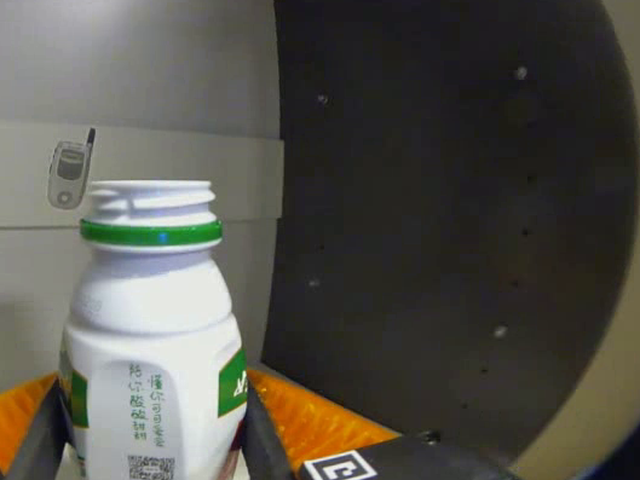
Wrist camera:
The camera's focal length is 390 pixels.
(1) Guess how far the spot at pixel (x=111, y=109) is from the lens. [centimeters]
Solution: The camera is 21.3 centimeters from the spot at pixel (x=111, y=109).
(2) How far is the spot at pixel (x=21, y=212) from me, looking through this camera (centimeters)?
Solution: 17.7 centimeters, roughly.
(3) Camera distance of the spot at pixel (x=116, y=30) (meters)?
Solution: Its depth is about 0.203 meters.
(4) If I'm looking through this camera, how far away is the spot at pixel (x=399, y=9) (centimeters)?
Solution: I'd say 23.4 centimeters.
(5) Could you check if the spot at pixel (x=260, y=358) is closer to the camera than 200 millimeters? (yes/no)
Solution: no
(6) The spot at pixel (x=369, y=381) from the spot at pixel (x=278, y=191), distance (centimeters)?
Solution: About 19.4 centimeters apart.
